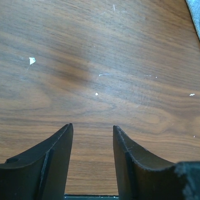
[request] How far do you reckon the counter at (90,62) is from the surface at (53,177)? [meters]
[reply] about 0.143m
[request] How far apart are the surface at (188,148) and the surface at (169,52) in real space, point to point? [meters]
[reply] about 0.190m
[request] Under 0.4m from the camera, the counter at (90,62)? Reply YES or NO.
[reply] YES
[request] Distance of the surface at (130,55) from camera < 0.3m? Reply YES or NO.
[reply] YES
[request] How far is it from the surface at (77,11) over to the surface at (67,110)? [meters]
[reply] about 0.120m
